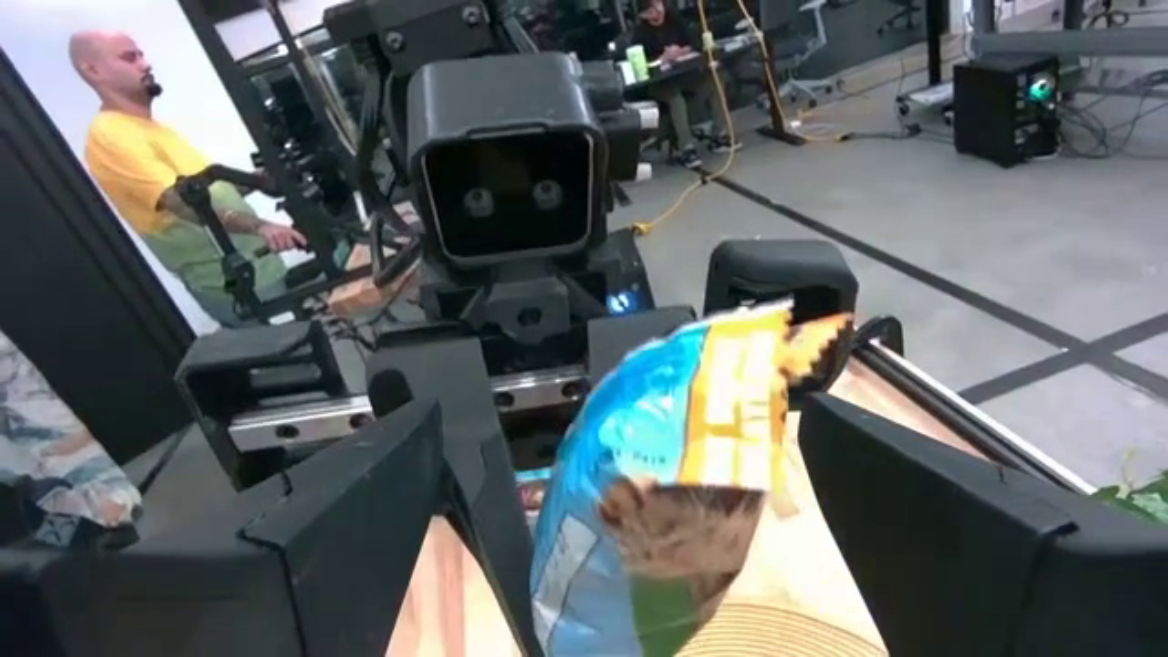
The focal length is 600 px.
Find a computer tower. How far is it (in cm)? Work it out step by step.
Position in the image: (1004, 83)
Endpoints: (1006, 55), (1006, 166)
Apparent size = 166 - 55 = 111 px
True size: about 53.9 cm
Depth = focal length * true size / apparent size = 600 * 53.9 / 111 = 291.4 cm
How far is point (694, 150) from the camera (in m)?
4.91
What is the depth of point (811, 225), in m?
3.16
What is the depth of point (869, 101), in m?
4.64
